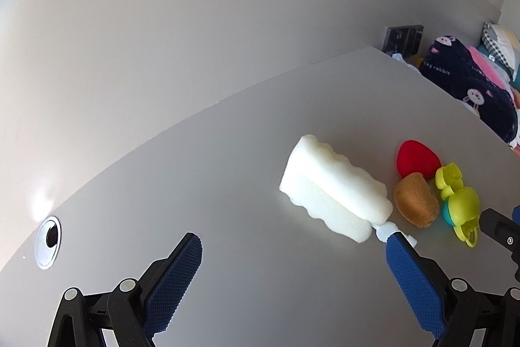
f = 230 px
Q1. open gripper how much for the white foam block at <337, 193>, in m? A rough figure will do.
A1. 0.05 meters

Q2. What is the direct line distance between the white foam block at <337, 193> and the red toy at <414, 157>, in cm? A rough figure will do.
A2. 10 centimeters

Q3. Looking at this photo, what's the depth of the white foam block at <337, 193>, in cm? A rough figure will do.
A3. 16 centimeters

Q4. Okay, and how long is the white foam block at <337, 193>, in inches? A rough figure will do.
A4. 3 inches

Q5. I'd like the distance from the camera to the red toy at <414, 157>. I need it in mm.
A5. 197 millimeters

